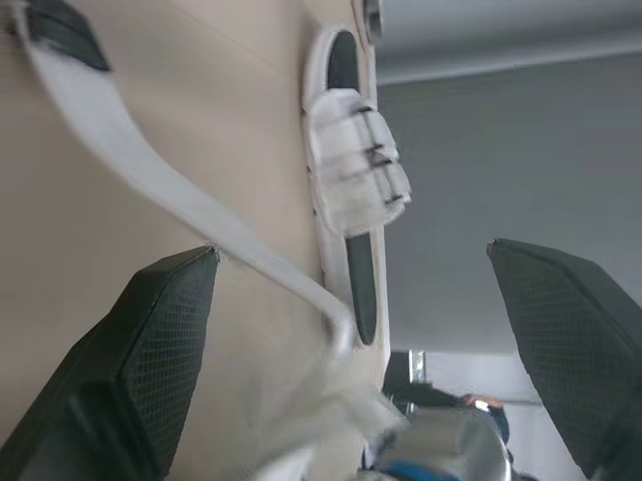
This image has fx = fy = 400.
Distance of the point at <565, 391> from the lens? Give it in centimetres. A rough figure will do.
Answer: about 7 centimeters
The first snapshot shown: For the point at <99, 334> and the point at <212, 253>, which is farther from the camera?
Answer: the point at <212, 253>
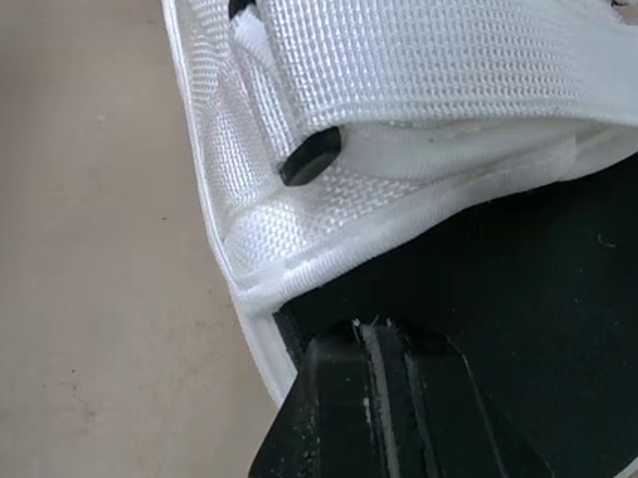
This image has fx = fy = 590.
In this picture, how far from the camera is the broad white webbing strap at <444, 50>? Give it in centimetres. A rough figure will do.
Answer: about 8 centimeters
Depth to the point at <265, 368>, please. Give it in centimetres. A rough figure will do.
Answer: about 11 centimeters
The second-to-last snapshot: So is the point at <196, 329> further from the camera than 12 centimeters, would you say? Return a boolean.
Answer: false
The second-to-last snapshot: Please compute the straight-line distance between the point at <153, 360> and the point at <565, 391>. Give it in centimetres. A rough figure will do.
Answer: about 7 centimeters
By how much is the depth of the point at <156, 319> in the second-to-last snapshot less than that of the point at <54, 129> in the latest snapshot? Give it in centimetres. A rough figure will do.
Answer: 8 centimeters
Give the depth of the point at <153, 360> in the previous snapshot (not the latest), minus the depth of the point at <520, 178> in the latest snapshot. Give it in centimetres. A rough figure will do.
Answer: -3 centimeters
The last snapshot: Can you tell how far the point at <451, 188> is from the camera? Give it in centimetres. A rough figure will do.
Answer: about 9 centimeters
